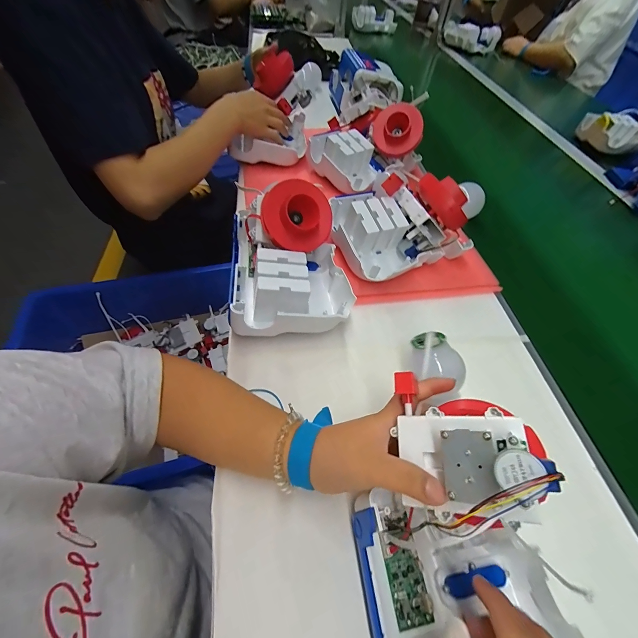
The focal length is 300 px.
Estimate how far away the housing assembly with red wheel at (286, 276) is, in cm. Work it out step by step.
Edge pixels: (263, 195), (263, 337)
True size ≈ 17.4 cm
Size in pixels = 337 − 195 = 142 px
Distance = focal length × true size / size in pixels = 300 × 17.4 / 142 = 36.8 cm
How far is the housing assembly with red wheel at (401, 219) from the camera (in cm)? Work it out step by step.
Edge pixels: (329, 203), (471, 203)
True size ≈ 20.7 cm
Size in pixels = 471 − 329 = 142 px
Distance = focal length × true size / size in pixels = 300 × 20.7 / 142 = 43.7 cm
